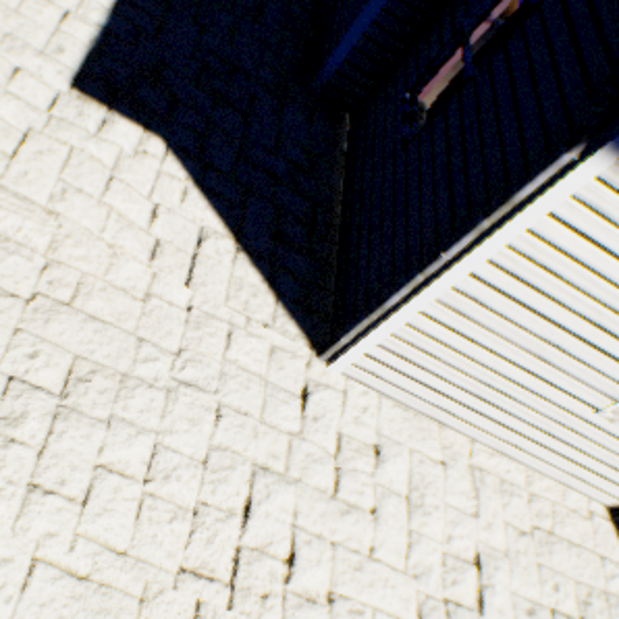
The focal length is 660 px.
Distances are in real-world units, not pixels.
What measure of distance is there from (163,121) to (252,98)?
58.8 inches

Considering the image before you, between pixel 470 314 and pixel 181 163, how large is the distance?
3023mm

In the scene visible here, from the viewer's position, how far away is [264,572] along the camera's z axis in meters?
4.51

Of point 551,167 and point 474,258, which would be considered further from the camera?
point 474,258

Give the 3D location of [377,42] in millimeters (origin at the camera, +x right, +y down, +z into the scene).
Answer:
(664, -2978, 8300)

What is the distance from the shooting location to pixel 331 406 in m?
5.83

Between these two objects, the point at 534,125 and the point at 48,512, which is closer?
the point at 48,512

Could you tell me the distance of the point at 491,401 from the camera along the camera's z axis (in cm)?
626

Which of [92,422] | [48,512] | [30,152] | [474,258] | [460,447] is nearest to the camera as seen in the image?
[48,512]

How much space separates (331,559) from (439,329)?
202 cm

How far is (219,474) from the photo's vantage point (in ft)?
15.5

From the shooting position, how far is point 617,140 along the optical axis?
4.39m

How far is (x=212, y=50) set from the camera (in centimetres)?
793

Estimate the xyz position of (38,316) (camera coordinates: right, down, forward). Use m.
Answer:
(-1.97, 0.05, 4.56)

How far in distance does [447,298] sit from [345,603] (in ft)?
7.91

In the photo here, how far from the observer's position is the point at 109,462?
4255 millimetres

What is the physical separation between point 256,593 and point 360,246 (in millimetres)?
3541

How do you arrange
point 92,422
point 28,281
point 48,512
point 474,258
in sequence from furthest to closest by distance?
1. point 474,258
2. point 28,281
3. point 92,422
4. point 48,512

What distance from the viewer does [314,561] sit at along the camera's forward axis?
15.8 ft

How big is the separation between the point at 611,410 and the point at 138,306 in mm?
4176

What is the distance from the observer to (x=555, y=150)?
15.0 ft

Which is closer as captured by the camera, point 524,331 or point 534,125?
point 534,125

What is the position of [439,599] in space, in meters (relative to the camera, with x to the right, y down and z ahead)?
(1.00, 2.33, 5.33)
